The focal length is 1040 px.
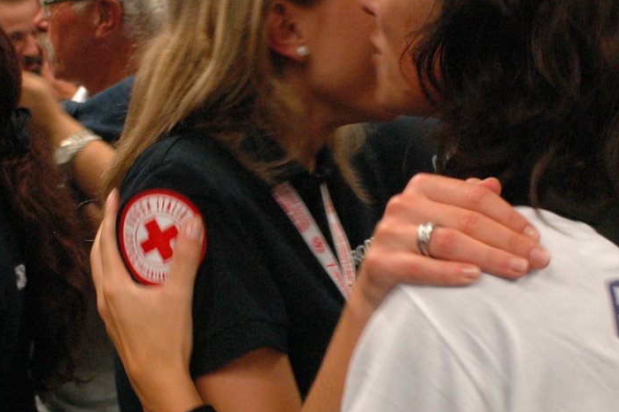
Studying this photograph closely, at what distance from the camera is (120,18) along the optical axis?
10.4 ft

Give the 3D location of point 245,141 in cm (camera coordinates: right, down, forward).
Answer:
(-8, -8, 138)

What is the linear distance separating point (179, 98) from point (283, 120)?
148 millimetres

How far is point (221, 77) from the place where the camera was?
4.64 ft

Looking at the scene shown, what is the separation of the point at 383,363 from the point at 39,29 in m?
3.81

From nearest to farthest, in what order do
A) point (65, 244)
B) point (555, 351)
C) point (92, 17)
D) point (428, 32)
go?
point (555, 351) → point (428, 32) → point (65, 244) → point (92, 17)

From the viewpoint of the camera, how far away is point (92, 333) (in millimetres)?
2668

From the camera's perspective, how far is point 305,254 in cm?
136

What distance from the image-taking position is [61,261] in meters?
2.29

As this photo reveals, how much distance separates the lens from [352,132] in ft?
5.75

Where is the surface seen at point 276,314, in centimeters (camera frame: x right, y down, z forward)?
(-4, 13, 126)

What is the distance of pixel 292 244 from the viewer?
135 cm

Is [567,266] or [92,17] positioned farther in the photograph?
[92,17]

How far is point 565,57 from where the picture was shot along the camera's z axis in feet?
3.04

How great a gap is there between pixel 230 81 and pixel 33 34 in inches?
124

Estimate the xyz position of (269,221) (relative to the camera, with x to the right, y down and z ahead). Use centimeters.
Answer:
(-5, 2, 133)

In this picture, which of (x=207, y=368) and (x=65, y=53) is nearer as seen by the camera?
(x=207, y=368)

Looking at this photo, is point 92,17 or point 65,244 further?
point 92,17

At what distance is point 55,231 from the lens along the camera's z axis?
2.27m

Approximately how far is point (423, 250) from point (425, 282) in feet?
0.11

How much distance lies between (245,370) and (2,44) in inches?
55.7

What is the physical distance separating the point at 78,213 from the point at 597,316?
179cm

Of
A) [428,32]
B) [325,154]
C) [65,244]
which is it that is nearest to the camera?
[428,32]
